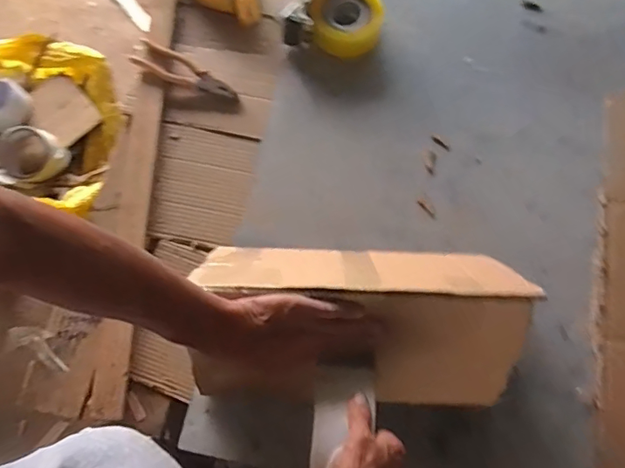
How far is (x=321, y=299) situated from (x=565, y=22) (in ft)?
2.410

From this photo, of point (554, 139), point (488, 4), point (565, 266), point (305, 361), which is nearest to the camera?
point (305, 361)

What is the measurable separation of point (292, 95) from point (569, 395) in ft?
2.035

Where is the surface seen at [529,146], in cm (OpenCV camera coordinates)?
(35.7, -14.4, 80.4)

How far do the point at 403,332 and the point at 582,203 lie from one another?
1.359 feet

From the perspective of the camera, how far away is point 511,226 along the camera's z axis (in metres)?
0.761

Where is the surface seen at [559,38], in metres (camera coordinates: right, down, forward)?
(0.450, -0.354, 0.887)

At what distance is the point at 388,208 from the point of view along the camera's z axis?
79.3 centimetres

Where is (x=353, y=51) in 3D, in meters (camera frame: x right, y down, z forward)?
(0.073, -0.320, 0.860)

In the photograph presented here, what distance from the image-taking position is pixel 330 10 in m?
0.868

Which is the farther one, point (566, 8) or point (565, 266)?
point (566, 8)

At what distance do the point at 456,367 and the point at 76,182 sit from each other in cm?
68.6

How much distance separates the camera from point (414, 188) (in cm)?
79.9

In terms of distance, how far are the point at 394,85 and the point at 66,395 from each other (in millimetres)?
701

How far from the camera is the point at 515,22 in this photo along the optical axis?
0.893m

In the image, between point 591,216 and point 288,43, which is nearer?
point 591,216

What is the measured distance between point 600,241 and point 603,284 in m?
0.065

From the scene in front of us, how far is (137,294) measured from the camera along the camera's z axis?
424 mm

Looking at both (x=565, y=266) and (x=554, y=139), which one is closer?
(x=565, y=266)

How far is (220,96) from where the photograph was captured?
2.798 ft

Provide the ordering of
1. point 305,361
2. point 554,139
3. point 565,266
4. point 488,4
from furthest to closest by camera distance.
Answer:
point 488,4, point 554,139, point 565,266, point 305,361

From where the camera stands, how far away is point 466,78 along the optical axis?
842mm

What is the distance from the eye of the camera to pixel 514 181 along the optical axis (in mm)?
788
